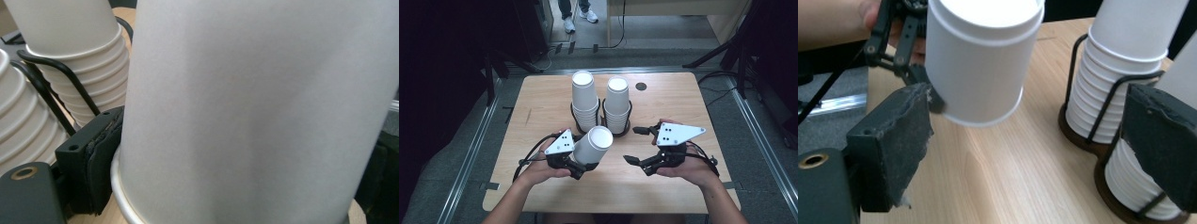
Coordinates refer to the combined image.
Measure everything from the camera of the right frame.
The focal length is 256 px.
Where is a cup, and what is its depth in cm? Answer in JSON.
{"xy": [982, 42], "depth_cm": 13.5}
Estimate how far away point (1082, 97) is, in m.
0.33
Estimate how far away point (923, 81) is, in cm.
18.7
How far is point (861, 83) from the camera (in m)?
1.36
